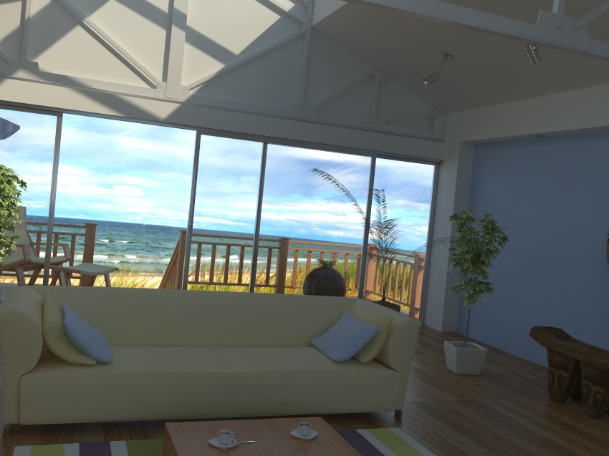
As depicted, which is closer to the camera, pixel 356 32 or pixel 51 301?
pixel 51 301

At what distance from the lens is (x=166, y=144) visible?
1291 cm

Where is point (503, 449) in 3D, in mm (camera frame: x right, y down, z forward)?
(1154, 1288, 3663)

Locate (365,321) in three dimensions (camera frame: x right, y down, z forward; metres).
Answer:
(0.40, 0.61, 4.16)

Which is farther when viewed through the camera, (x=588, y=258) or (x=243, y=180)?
(x=243, y=180)

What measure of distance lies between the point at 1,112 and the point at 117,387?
373 cm

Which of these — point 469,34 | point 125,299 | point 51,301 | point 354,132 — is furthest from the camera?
point 354,132

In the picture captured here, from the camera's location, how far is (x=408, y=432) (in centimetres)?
382

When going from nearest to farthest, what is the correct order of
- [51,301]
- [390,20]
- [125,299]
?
[51,301], [125,299], [390,20]

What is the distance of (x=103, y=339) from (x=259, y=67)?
3.98 metres

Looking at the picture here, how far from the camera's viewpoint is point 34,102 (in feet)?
19.6

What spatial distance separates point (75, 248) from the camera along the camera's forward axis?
12466mm

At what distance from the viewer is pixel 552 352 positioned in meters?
4.85

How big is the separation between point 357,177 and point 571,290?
263 cm

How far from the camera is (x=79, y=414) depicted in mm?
3328

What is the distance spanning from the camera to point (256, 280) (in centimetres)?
688

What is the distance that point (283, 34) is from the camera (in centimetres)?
684

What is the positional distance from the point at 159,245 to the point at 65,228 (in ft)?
5.88

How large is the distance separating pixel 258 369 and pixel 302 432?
0.72 metres

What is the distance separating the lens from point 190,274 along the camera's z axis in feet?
21.8

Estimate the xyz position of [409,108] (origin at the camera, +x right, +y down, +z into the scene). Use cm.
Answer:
(123, -141, 741)

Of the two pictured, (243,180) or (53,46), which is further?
(243,180)

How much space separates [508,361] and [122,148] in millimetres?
9108
